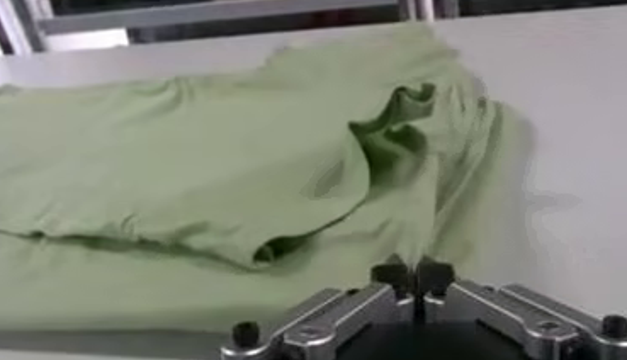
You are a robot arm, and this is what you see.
The distance from the camera to the point at 471,204 is 319 mm.
The real-world distance between the point at 464,160 and the point at 197,316 is approximately 180 mm.
The estimated distance from the point at 235,67 to the point at 182,253 is 310 mm.
From where the picture was taken, the point at 464,160 is about 348 mm away.
Looking through the camera, the point at 197,316 is about 283 mm away.
Looking through the camera, the point at 330,163 is about 364 mm away.
Between the point at 471,204 and the point at 330,163, the distance is 95 mm.
